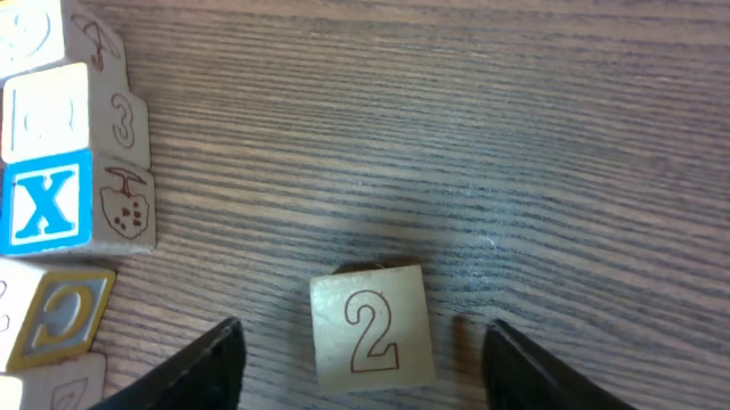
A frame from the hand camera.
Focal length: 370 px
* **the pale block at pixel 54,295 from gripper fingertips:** 99 millimeters
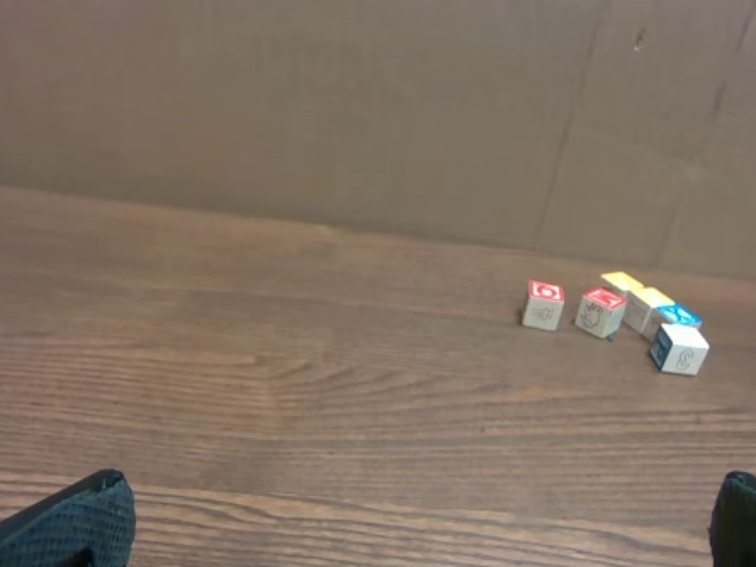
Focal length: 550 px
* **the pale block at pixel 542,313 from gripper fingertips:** 397 millimeters
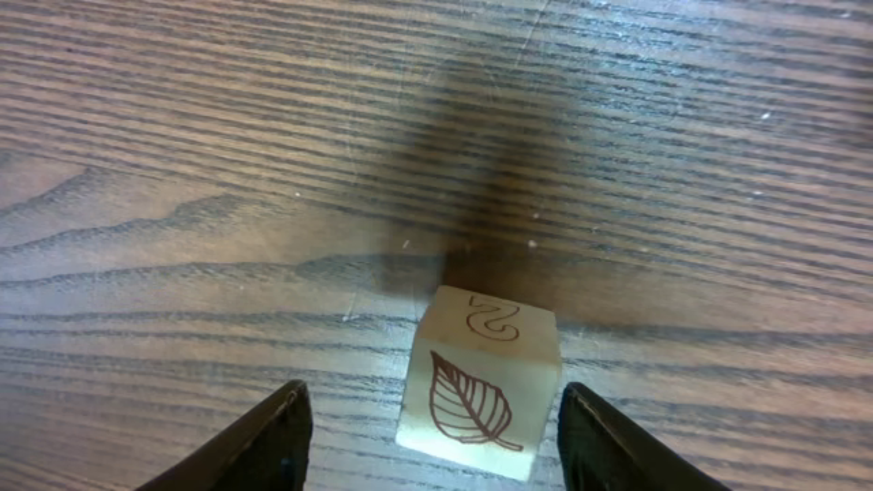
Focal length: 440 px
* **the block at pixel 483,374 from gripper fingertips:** 14 millimeters
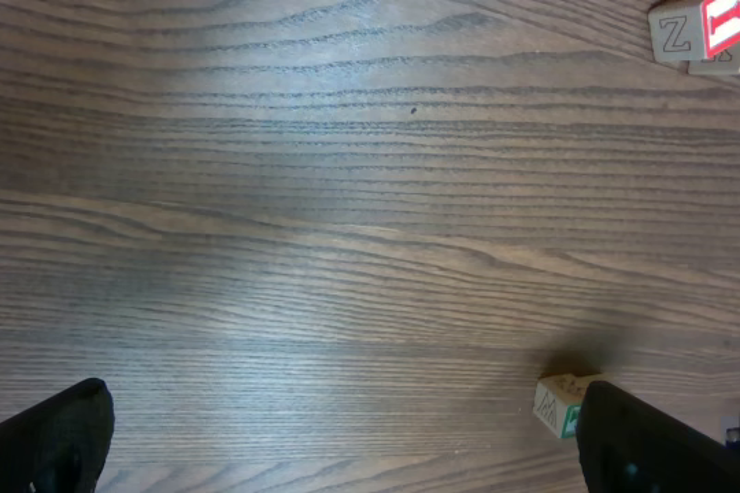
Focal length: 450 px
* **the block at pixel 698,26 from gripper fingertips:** 273 millimeters
